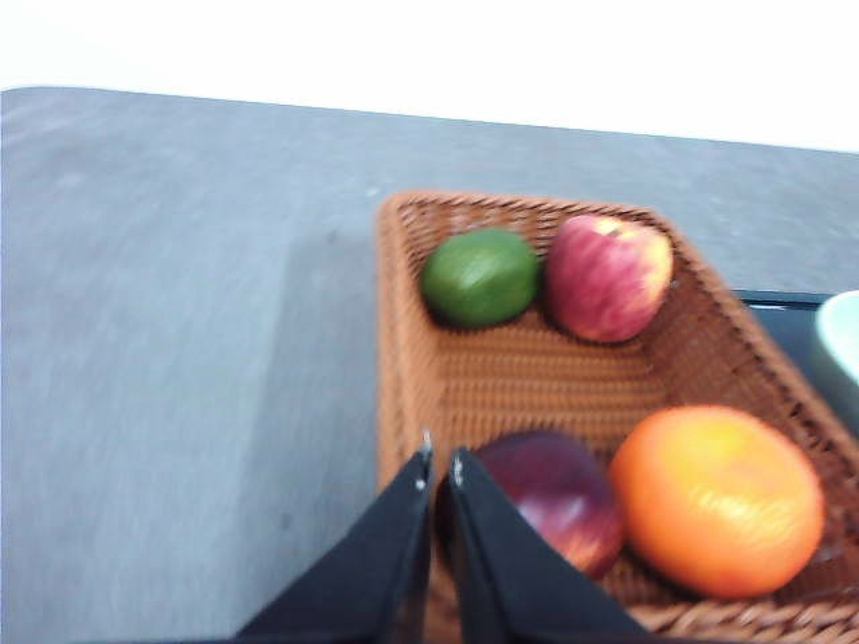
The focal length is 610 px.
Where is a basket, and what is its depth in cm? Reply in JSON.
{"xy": [470, 385], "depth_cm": 33.2}
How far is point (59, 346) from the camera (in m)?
0.335
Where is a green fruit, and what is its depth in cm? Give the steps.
Pixel: (481, 275)
Opposite edges: (423, 292), (536, 264)
Size in pixels = sqrt((536 - 423)^2 + (292 - 264)^2) = 116 px
Real size ≈ 7.0 cm
Distance from the camera = focal length * real size / size in pixels = 610 * 7.0 / 116 = 36.8 cm
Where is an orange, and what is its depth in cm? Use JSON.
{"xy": [720, 497], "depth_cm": 21.9}
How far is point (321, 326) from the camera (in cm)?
37.7
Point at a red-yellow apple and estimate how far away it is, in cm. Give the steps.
Pixel: (607, 262)
Opposite edges: (591, 340), (620, 220)
Size in pixels = sqrt((620 - 591)^2 + (340 - 220)^2) = 123 px
Real size ≈ 7.3 cm
Distance from the camera = focal length * real size / size in pixels = 610 * 7.3 / 123 = 36.2 cm
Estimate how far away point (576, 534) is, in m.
0.205
